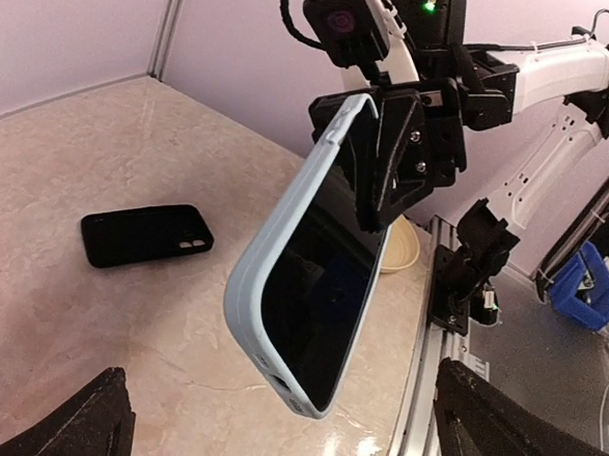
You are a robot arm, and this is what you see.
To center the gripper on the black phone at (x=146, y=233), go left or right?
Easy: left.
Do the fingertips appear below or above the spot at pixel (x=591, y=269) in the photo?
In the photo, the fingertips are below the spot at pixel (x=591, y=269).
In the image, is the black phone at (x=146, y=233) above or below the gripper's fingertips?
The black phone at (x=146, y=233) appears above the gripper's fingertips in the image.
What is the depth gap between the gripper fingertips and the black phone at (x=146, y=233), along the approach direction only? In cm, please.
Roughly 29.2 cm ahead of the tips.
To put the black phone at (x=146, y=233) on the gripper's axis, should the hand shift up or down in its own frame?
To aim directly at the black phone at (x=146, y=233), the end effector must shift, in its own frame, down.
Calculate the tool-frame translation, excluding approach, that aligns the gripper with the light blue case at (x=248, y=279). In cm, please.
Move the gripper 0.9 cm to the left and 2.9 cm up.
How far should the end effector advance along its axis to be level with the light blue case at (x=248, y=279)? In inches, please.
Approx. 0.5 in.
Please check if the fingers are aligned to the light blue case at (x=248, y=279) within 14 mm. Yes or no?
no
